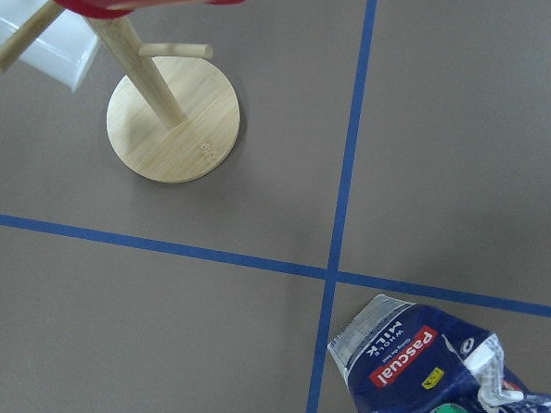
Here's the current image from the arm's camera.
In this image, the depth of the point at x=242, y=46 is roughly 43.2 centimeters.
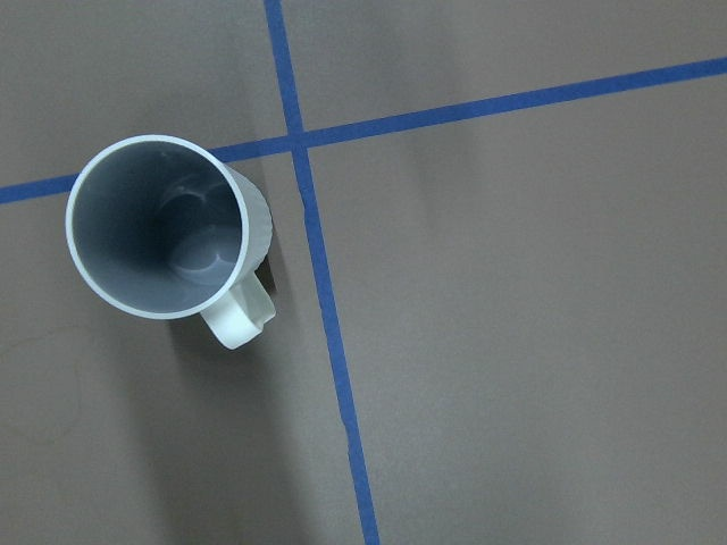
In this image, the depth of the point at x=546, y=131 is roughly 33.5 centimeters.
